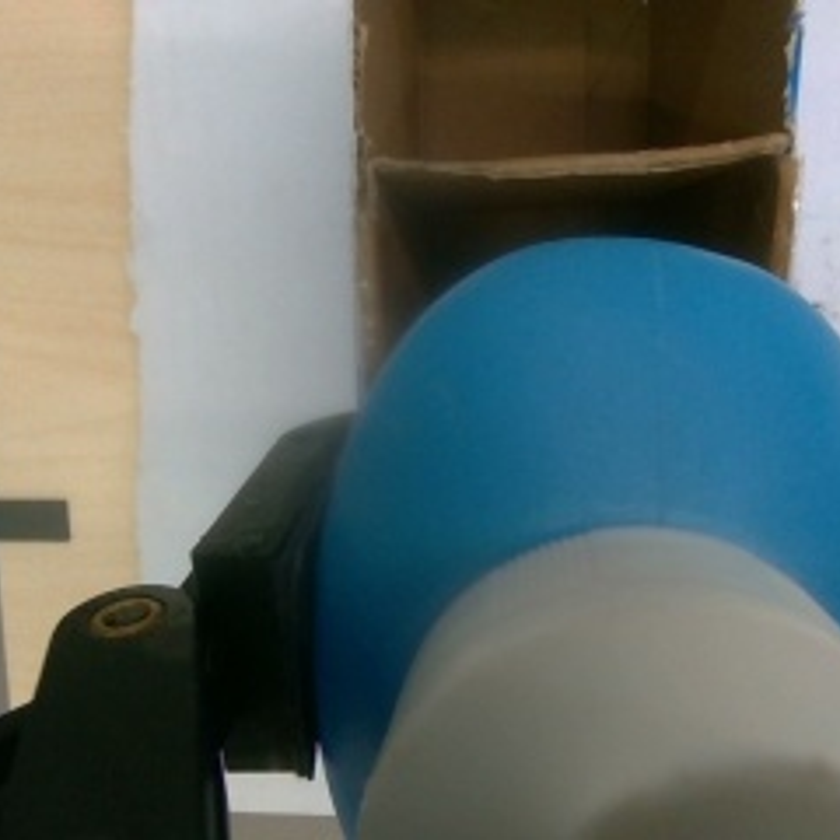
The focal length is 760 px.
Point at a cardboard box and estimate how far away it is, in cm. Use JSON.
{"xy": [568, 117], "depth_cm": 32.0}
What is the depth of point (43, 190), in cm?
34.7
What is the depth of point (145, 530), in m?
0.371
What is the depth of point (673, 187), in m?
0.229
